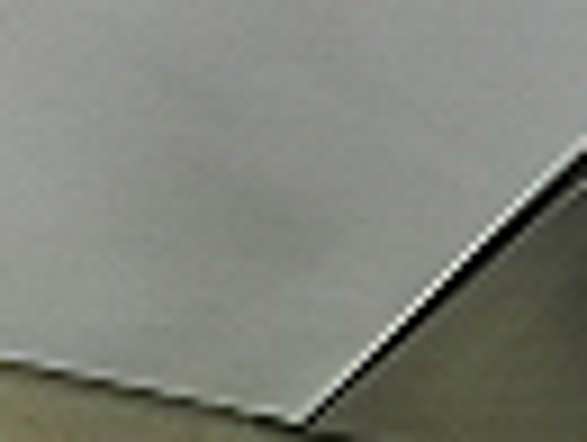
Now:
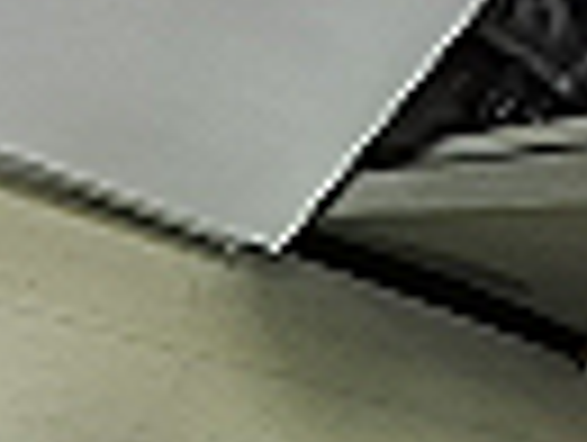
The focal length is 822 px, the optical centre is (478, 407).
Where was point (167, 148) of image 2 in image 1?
[179, 343]
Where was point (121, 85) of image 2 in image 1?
[129, 291]
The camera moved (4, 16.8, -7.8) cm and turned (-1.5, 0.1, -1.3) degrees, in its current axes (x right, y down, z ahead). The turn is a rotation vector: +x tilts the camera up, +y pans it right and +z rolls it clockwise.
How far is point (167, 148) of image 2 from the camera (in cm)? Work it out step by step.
Same point in image 1: (179, 343)
Lens distortion: small
With the camera's turn undone = (179, 343) rotated by (1.5, -0.1, 1.3) degrees = (178, 314)
Parallax in y = 314 - 148 = 166 px
Pixels from centre = 314 - 407 = -93 px
Depth = (focal length · move down - pixels from centre · move ahead) / parallax = (822 · 16.8 - (-93) · (-7.8)) / 166 = (13809.6 - 725.4) / 166 = 13084.2 / 166 = 78.8 cm
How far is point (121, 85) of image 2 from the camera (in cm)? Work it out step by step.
Same point in image 1: (129, 291)
Lens distortion: small
With the camera's turn undone = (129, 291) rotated by (1.5, -0.1, 1.3) degrees = (129, 261)
Parallax in y = 261 - 85 = 176 px
Pixels from centre = 261 - 407 = -146 px
Depth = (focal length · move down - pixels from centre · move ahead) / parallax = (822 · 16.8 - (-146) · (-7.8)) / 176 = (13809.6 - 1138.8) / 176 = 12670.8 / 176 = 72.0 cm
